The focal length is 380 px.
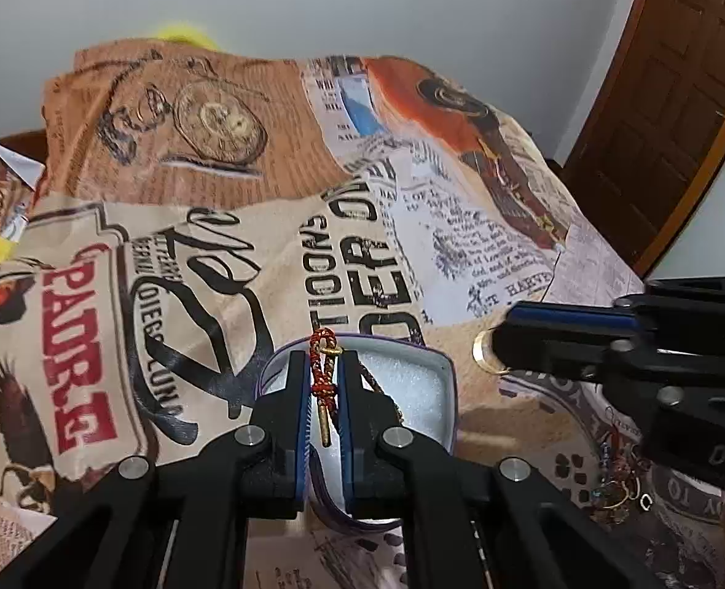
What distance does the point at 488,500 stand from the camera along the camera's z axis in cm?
6.8

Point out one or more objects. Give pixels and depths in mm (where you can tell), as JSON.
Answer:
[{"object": "printed newspaper-pattern bedspread", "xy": [201, 253], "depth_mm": 256}, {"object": "wooden door", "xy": [681, 75]}, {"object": "purple heart-shaped jewelry box", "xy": [418, 382], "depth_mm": 195}]

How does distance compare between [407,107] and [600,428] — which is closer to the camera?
[600,428]

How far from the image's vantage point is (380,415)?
0.305ft

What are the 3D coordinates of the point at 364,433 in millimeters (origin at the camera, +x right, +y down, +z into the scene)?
(1, 33, 85)

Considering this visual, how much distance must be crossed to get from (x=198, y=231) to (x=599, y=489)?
0.335m

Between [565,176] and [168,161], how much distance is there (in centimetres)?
225.3

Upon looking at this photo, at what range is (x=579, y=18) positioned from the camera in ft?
4.222

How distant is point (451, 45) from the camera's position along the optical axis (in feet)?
4.181

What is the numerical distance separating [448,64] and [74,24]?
4.721 ft

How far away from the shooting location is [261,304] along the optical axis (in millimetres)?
220

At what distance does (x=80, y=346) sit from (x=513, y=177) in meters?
0.561

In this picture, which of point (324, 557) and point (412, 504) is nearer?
point (412, 504)

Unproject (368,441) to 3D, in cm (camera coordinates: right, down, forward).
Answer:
(0.2, 3.4, 8.3)

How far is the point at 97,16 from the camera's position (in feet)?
2.347

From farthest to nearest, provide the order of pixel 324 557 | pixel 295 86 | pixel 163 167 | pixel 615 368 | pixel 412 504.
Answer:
pixel 295 86, pixel 163 167, pixel 324 557, pixel 615 368, pixel 412 504

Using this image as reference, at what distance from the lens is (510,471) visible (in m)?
0.070

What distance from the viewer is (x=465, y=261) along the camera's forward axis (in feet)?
0.964
